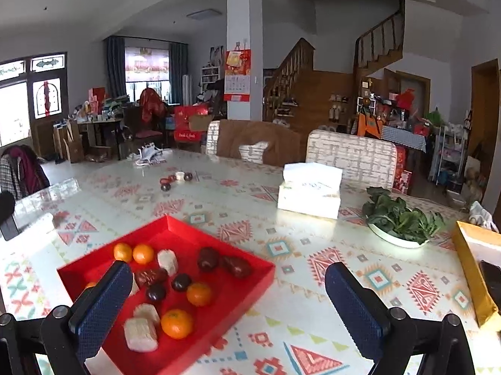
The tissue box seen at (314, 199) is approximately 0.069 metres in width.
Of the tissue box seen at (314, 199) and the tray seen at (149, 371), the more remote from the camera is the tissue box.
